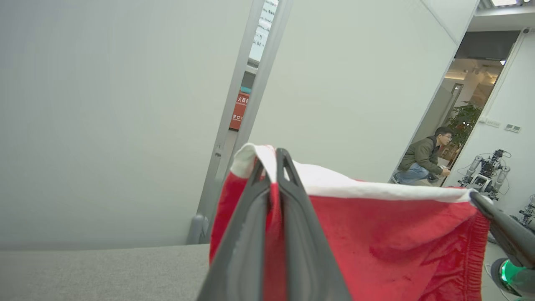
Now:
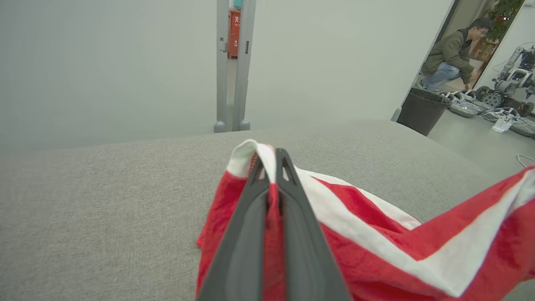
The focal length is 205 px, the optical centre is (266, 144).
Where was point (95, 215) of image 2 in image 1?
out of view
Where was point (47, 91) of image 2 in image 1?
[43, 174]
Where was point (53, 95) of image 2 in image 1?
[47, 178]
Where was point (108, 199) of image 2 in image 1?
out of view
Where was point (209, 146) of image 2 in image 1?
[188, 273]
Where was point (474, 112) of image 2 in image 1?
hidden
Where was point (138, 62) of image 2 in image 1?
[139, 158]
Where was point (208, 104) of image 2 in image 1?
[194, 198]
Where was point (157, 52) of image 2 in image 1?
[159, 152]
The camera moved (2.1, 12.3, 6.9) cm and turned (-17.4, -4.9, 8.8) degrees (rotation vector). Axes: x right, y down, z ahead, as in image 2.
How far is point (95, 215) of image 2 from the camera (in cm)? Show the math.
Match in image 1: out of view, so can't triangulate
Estimated depth ≈ 21.4 cm
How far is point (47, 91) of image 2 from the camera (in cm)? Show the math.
Match in image 1: (43, 174)
Lens distortion: too large to triangulate
Estimated depth ≈ 45.0 cm
